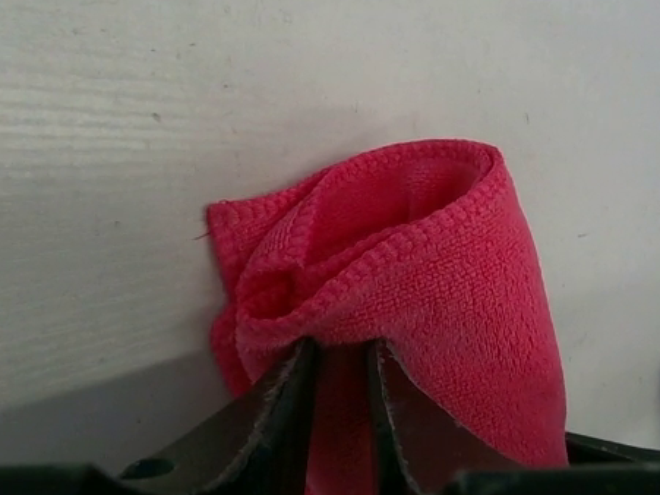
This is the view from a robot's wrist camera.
range to the surface at x=253, y=440 - 8.4 centimetres
range to the surface at x=591, y=278 - 30.6 centimetres
range to the surface at x=599, y=271 - 31.1 centimetres
range to the surface at x=439, y=462 - 7.2 centimetres
range to the surface at x=483, y=218 - 13.6 centimetres
